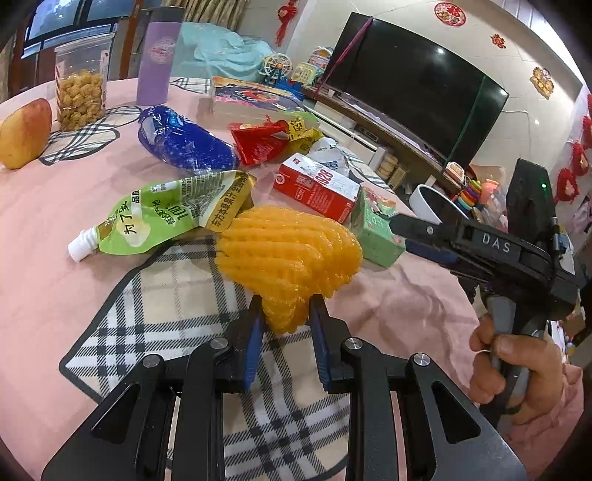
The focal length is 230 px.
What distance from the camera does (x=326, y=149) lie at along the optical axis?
0.25 meters

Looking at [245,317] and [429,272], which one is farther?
[429,272]

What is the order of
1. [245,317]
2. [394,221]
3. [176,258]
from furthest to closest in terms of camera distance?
[394,221] → [176,258] → [245,317]

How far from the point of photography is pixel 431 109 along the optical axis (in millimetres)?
980

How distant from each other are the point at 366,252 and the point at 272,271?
12.2cm

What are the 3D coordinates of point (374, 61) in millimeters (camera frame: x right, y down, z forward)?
(583, -1198, 1052)

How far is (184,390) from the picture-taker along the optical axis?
5.2 centimetres

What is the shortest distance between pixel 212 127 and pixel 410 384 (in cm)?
33.9

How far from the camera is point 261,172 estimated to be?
0.791 feet

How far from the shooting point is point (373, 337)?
149mm

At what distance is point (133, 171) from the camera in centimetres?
17.4

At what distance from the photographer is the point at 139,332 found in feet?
0.33

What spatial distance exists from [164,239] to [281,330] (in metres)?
0.08

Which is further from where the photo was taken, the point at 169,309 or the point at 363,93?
the point at 363,93

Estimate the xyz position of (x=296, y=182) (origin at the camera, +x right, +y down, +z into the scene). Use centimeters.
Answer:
(1.1, -6.0, 21.6)

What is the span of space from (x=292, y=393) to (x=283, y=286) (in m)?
0.06

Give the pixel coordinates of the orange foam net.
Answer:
[291,255]

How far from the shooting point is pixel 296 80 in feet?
4.71
